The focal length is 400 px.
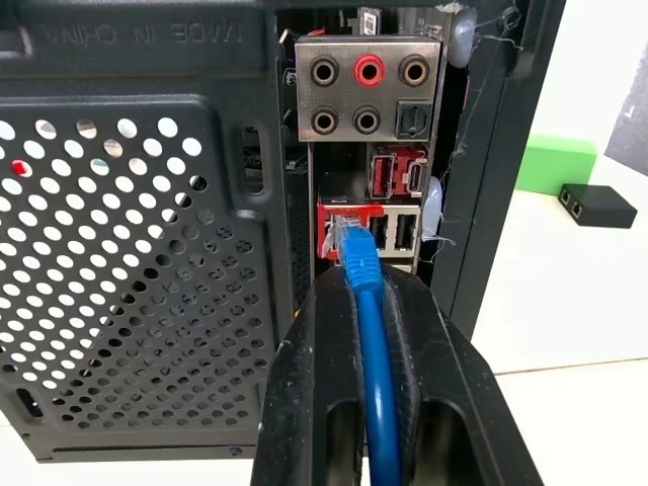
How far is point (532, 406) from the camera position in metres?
0.208

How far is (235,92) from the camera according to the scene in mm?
103

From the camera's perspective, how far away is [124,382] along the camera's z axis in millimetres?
160

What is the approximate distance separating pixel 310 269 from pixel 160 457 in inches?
4.83

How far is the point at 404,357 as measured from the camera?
63 millimetres

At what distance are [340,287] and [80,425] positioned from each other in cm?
16.0

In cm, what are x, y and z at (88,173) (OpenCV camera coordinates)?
(-6.5, -1.9, 11.2)

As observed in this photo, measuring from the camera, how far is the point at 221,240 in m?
0.126

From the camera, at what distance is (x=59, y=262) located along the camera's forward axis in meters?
0.129

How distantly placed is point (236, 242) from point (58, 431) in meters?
0.132

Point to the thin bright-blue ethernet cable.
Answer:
(377, 405)

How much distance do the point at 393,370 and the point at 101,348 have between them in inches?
5.01

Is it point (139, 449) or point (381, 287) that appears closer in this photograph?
point (381, 287)

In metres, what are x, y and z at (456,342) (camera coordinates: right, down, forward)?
(0.023, 0.017, 0.066)

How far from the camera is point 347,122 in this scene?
111mm

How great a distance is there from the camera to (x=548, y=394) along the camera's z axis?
0.704ft

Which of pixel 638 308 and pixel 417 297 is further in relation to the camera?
pixel 638 308

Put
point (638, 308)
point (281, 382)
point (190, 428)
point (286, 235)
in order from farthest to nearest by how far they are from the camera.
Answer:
1. point (638, 308)
2. point (190, 428)
3. point (286, 235)
4. point (281, 382)
